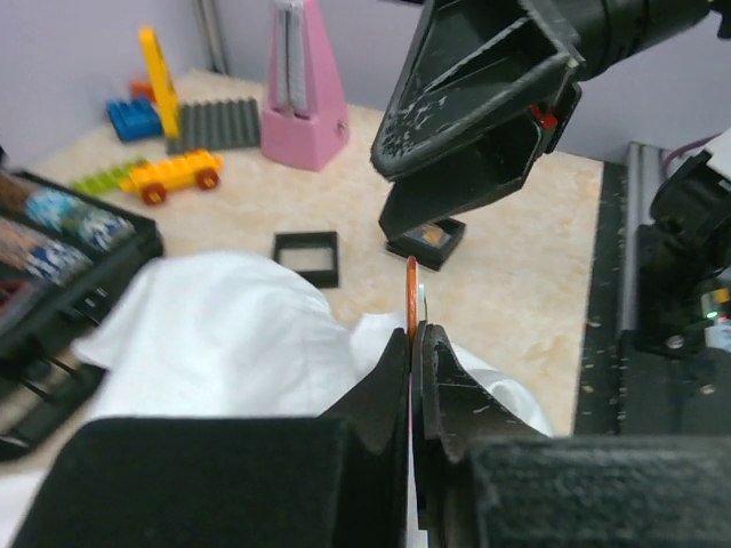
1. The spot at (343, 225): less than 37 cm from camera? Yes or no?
No.
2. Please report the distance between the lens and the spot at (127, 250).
The depth of the spot at (127, 250) is 49.4 cm.
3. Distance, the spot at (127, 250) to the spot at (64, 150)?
Between the spot at (127, 250) and the spot at (64, 150), the distance is 31.7 cm.
